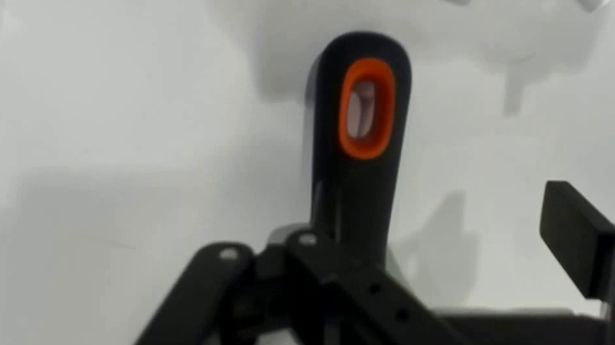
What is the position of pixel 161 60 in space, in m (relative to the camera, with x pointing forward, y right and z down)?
(0.185, -0.055, -0.043)

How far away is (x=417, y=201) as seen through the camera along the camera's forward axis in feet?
0.712

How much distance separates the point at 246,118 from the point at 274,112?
1.1cm

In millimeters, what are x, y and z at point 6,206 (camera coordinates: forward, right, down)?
(203, -119, 13)

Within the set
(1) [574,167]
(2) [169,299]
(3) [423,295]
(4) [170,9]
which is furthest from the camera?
(3) [423,295]

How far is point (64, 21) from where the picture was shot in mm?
178

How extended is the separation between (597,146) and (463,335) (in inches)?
6.74

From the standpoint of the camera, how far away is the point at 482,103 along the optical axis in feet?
0.657

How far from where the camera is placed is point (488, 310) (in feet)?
0.804

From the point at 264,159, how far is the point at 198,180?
29 mm

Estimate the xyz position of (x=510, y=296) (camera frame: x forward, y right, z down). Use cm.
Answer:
(24.3, 10.6, 6.5)

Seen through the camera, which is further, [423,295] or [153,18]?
[423,295]

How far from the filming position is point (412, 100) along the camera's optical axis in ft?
0.647

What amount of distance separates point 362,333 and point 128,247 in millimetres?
154

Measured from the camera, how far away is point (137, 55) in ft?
0.604

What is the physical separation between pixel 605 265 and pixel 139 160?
169 millimetres

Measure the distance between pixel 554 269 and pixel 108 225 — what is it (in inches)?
8.45

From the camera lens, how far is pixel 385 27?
0.185 m

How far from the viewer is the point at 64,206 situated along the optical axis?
0.205 meters

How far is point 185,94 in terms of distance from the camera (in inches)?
7.52

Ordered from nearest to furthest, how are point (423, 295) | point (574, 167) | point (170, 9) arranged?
point (170, 9) < point (574, 167) < point (423, 295)

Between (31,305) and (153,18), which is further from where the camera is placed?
(31,305)

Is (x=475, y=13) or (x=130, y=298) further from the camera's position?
(x=130, y=298)
